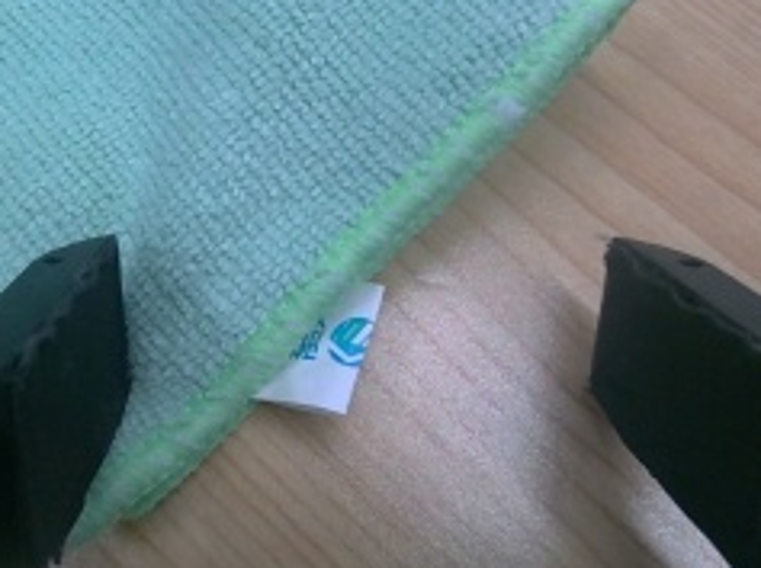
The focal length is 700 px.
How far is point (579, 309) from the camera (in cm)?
10.9
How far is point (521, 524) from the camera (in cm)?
9.7
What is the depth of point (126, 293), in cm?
9.5
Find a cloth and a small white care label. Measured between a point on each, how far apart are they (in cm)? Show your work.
Cloth: pixel (11, 59), depth: about 10.7 cm
Small white care label: pixel (313, 383), depth: about 10.3 cm
Offset across the image: about 6.7 cm
Depth offset = 10.7 - 10.3 = 0.4 cm
Total distance = sqrt(offset across the image^2 + depth offset^2) = sqrt(6.7^2 + 0.4^2) = 6.7 cm
